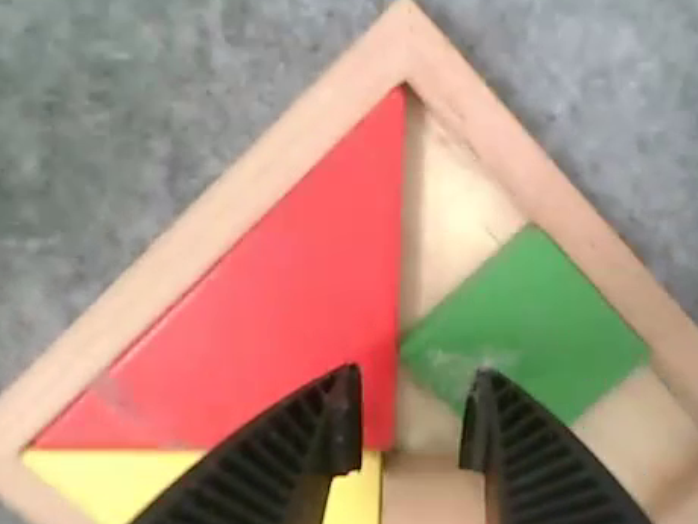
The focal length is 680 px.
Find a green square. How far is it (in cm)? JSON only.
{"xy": [527, 318], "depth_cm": 13.3}
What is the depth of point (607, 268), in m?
0.134
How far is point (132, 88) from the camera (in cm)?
12.8
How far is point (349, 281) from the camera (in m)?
0.129
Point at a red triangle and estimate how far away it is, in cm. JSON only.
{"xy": [298, 303], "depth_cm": 12.9}
